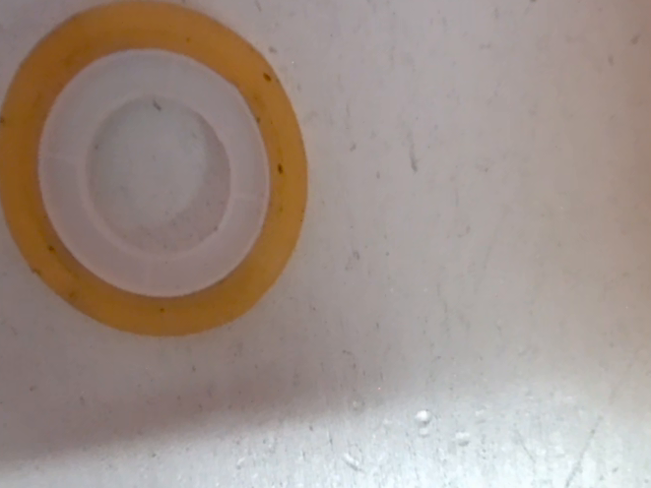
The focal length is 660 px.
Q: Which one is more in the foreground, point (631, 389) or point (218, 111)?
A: Going with point (218, 111).
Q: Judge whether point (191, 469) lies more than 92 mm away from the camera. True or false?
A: True.
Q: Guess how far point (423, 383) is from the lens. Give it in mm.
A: Roughly 139 mm from the viewpoint.
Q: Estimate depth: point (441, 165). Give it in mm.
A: Roughly 136 mm from the viewpoint.
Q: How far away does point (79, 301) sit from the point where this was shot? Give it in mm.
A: The depth is 122 mm.
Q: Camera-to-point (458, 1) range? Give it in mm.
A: That's 134 mm.
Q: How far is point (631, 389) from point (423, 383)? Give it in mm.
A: 49 mm
